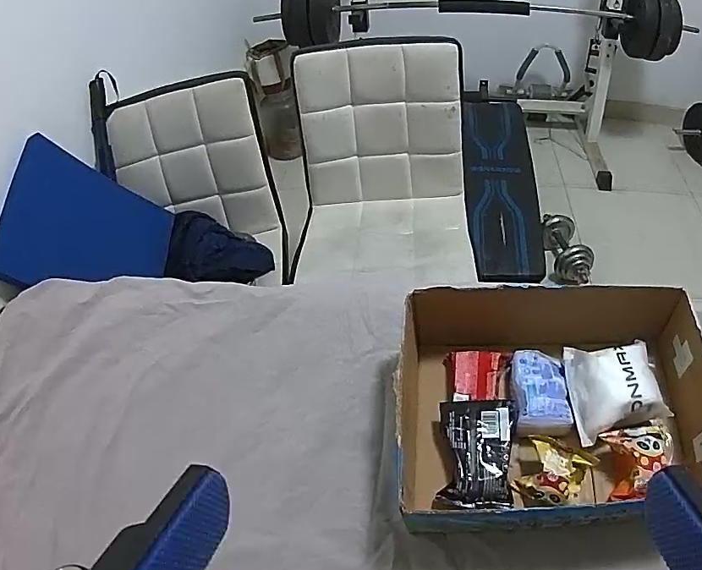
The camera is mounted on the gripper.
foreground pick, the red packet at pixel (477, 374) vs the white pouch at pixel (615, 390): the white pouch
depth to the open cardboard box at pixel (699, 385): 46.7 cm
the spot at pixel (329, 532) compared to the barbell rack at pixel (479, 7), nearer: the spot at pixel (329, 532)
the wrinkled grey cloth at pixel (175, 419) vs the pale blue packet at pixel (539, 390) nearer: the pale blue packet
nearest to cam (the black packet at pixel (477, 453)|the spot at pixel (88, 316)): the black packet at pixel (477, 453)
